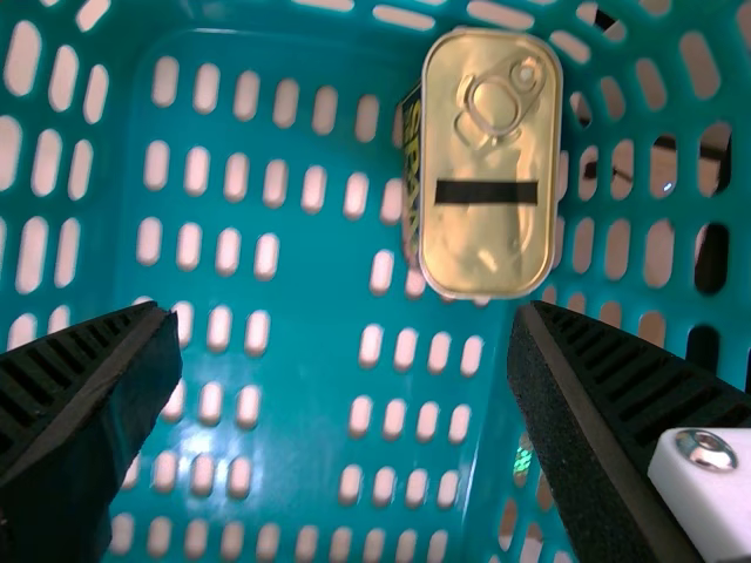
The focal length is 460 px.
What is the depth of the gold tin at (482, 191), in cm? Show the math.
Actual span ≈ 10.1 cm
Endpoints: (482, 29), (482, 296)
Span in pixels = 296 - 29 = 267 px
Distance from the camera = focal length × actual span / span in pixels = 460 × 10.1 / 267 = 17.4 cm
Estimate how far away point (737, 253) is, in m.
0.130
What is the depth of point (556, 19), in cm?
16.5
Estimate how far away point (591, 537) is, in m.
0.072
